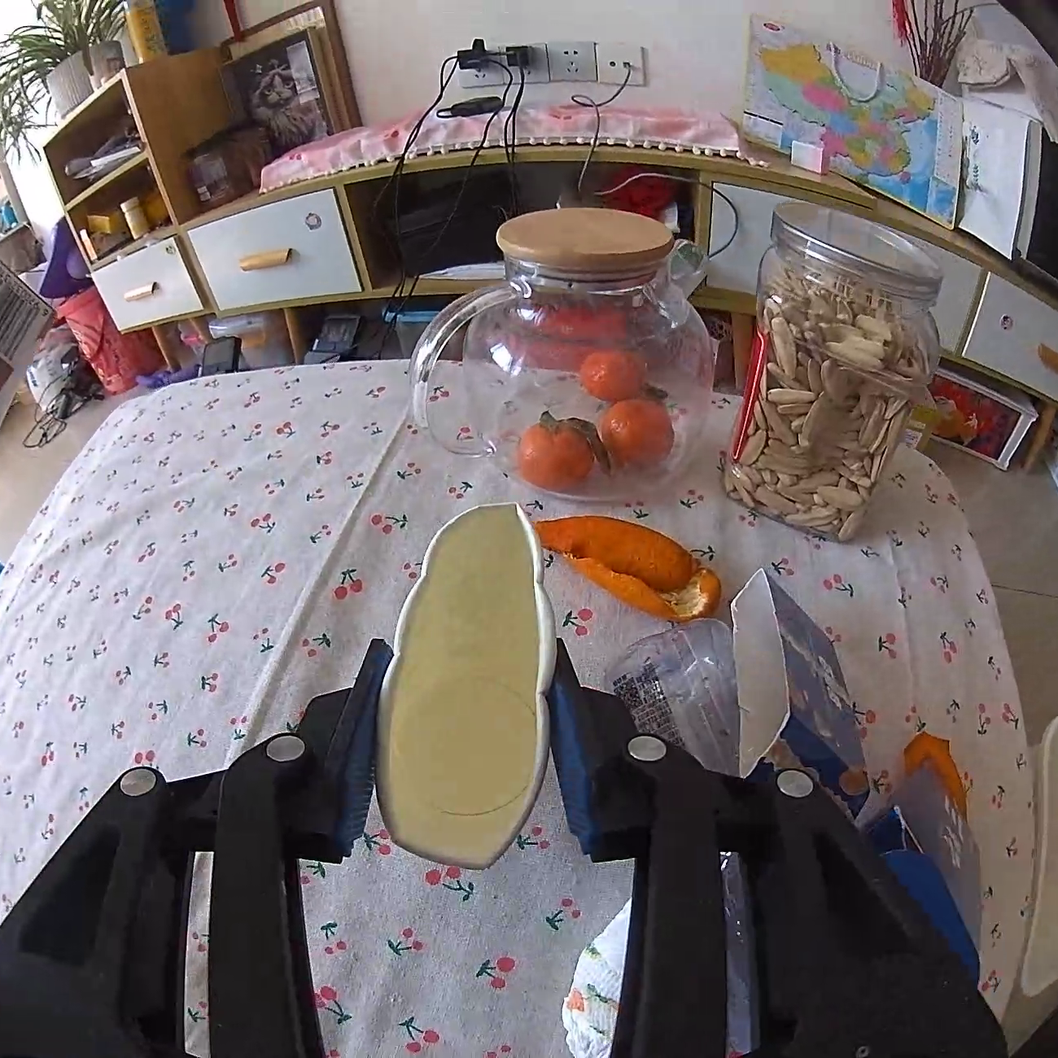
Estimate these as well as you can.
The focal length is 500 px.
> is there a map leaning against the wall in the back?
yes, a colorful one
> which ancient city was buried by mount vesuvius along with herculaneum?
pompeii
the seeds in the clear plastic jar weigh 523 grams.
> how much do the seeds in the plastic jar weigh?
they weigh 523 grams.
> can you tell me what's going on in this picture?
a black gripper holds a pale yellow scalloped dish with a white rim over a cloth-covered table with a glass pitcher of oranges, a jar of seeds, some orange peel and torn packaging, with a long cabinet behind.
> Let's figure out how wide the object at 470,692 is.
around 3.5 centimeters
> From the camera's point of view, is the seed jar at 837,391 or the dark blue carton at 812,692 farther away?
the seed jar
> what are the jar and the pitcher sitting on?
a table with a cherry-print cloth
